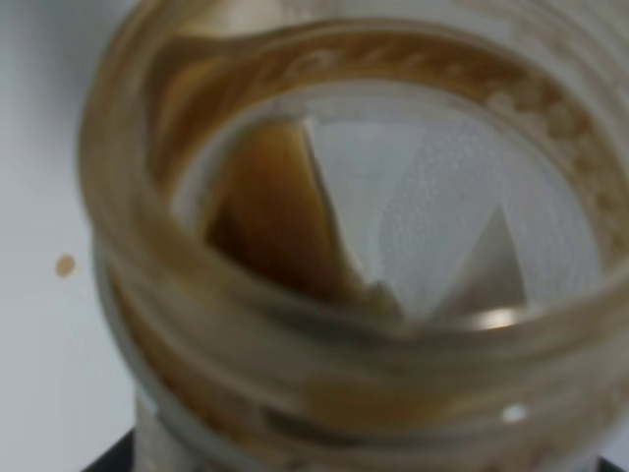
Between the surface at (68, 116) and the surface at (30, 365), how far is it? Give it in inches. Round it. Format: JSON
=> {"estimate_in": 3}
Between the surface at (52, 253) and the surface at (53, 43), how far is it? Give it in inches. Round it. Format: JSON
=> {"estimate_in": 3}
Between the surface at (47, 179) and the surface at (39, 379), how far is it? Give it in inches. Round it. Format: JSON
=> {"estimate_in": 3}
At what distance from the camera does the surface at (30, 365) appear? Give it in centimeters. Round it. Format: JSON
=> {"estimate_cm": 21}
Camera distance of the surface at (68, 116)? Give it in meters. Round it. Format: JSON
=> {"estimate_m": 0.20}
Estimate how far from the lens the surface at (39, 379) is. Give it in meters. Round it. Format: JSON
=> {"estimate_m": 0.21}
